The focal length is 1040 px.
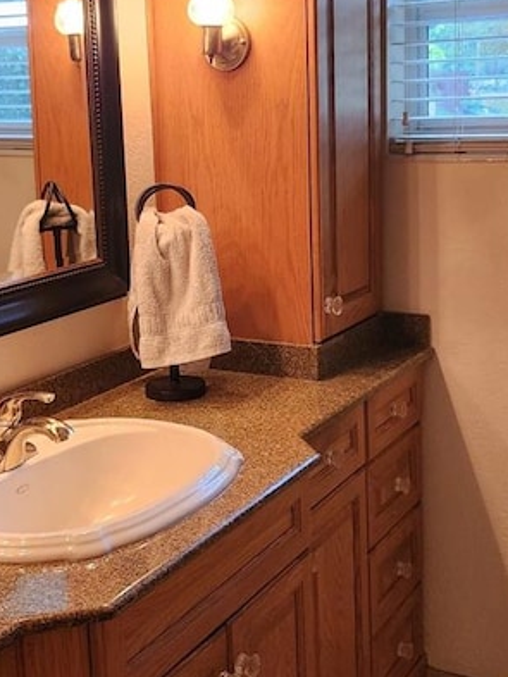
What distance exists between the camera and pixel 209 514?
1632 mm

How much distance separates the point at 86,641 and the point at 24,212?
91cm

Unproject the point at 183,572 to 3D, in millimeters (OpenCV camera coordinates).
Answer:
(-104, 341, 1549)

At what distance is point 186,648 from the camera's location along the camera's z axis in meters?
1.59

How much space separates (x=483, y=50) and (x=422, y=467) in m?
1.04

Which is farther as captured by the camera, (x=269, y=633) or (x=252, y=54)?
(x=252, y=54)

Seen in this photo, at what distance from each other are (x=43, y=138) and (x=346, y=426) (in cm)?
85

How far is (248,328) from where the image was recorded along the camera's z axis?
237cm

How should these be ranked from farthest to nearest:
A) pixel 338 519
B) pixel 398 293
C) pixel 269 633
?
pixel 398 293 > pixel 338 519 > pixel 269 633

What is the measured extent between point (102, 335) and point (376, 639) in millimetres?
950

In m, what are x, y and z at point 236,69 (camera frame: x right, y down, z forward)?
(-0.04, -0.59, 2.23)

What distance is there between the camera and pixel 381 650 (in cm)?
250

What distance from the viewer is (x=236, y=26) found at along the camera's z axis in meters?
2.21

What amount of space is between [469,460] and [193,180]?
0.98 meters

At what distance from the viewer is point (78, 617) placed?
53.1 inches

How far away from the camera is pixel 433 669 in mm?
2792

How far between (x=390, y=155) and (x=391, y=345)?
47 cm

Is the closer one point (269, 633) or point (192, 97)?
point (269, 633)

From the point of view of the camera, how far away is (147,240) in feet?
6.89

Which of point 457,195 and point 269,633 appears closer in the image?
point 269,633

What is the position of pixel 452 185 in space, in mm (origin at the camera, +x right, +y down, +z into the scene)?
(471, -366, 2463)

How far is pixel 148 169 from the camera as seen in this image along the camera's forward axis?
2.37 metres

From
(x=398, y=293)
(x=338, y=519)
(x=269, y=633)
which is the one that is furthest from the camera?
(x=398, y=293)
